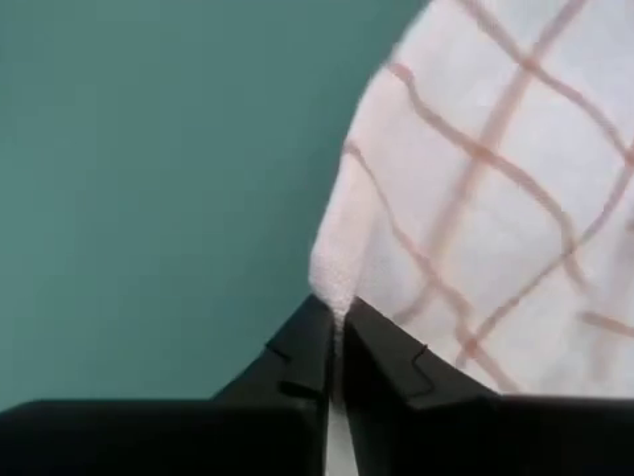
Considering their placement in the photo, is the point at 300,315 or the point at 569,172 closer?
the point at 300,315

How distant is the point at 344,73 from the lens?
23.4 centimetres

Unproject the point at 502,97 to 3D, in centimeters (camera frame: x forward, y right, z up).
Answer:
(19.9, 8.4, 6.4)

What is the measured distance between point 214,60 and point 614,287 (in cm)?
23.1

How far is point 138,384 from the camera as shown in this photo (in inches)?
8.10

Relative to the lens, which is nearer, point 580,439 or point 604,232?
point 580,439

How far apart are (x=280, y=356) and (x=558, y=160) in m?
0.18

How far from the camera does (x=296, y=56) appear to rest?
0.24 metres

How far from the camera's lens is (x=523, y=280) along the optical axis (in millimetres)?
197

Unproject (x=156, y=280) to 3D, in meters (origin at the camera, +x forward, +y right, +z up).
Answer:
(0.214, -0.082, -0.022)

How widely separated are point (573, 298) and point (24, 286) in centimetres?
27.1

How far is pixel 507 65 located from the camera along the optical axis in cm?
19.9

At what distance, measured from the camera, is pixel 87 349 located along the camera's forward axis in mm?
209

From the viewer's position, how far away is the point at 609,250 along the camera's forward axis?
205mm

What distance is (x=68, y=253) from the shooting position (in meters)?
0.22

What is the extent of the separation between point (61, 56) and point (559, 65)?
0.855 feet
